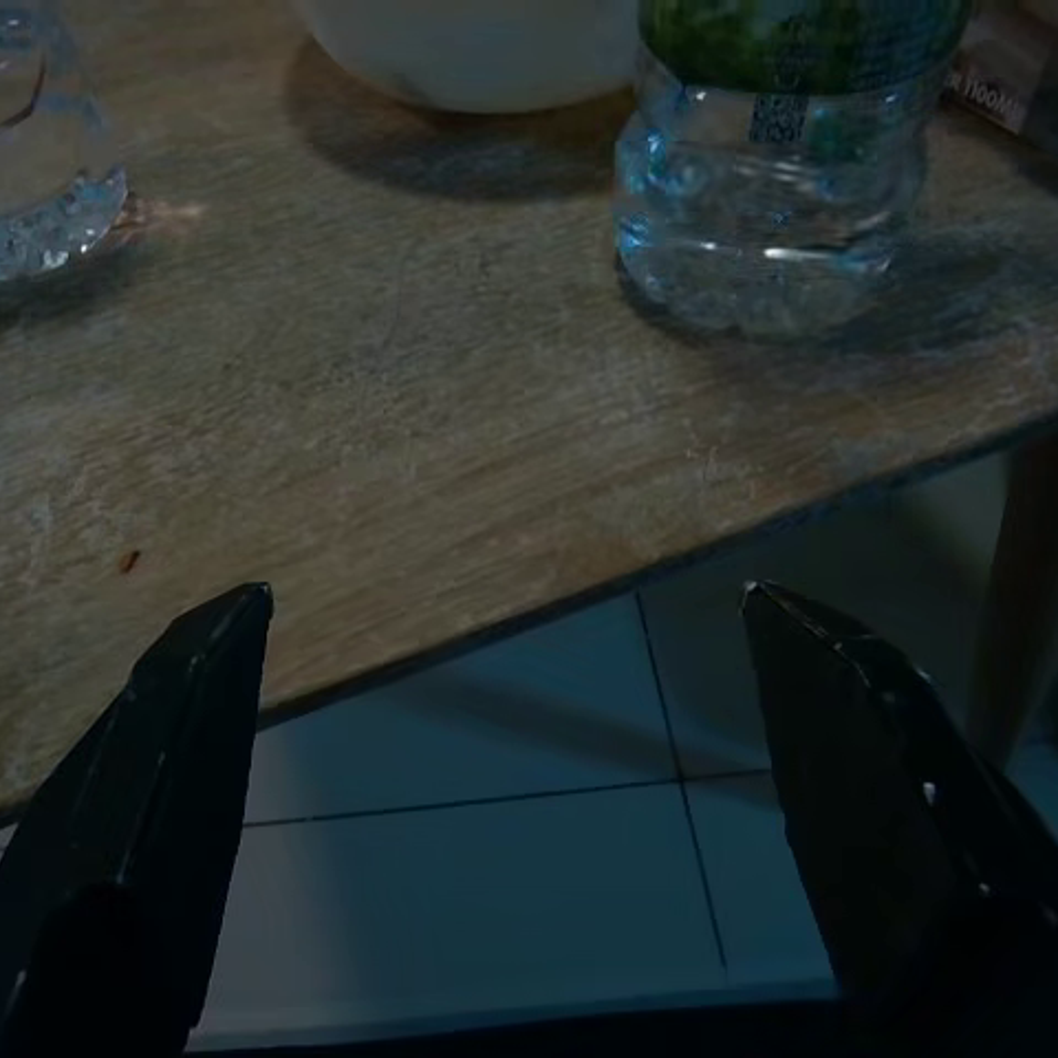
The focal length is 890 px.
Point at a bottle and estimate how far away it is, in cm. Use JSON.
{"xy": [770, 153], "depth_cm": 15.3}
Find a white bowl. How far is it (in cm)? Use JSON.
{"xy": [477, 56], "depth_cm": 20.6}
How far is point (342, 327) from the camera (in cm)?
19.4
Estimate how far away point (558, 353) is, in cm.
18.4
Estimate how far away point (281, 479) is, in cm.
17.2
